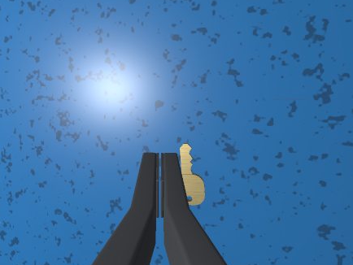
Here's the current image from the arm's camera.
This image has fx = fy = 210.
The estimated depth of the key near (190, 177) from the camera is 14.6 centimeters.
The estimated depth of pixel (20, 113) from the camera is 16.1 centimeters.
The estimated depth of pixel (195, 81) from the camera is 13.8 centimeters.
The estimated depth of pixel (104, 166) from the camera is 15.8 centimeters.
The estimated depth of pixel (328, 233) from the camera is 14.3 centimeters.
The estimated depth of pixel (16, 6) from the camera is 14.7 centimeters.
